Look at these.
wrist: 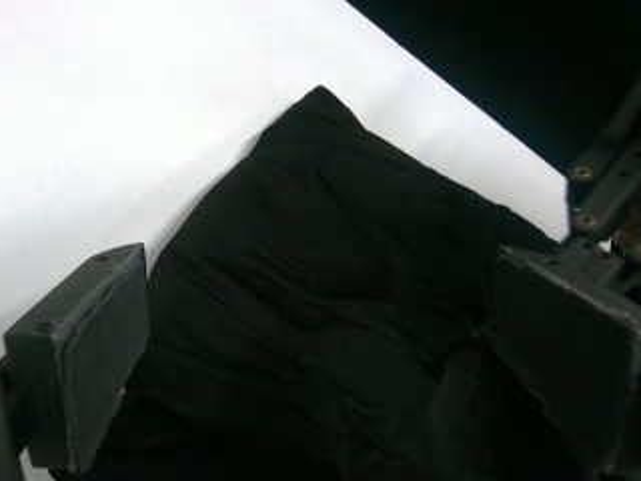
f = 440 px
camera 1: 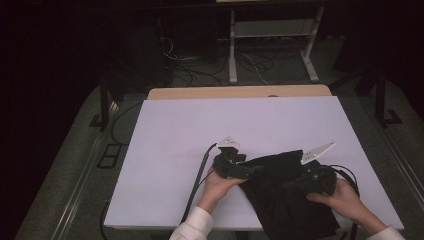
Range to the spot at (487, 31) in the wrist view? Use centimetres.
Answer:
40
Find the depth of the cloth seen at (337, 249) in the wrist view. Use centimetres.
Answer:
20
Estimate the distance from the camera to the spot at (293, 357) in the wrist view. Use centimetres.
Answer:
15
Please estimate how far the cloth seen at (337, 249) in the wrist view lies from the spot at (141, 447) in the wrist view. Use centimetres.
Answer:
12
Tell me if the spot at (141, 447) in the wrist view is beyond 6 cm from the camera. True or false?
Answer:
True.
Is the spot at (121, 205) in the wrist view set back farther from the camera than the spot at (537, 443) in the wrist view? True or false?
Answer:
False.
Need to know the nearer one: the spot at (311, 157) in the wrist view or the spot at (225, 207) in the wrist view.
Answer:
spot at (225, 207) in the wrist view
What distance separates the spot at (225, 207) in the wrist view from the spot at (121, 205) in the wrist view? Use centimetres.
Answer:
4
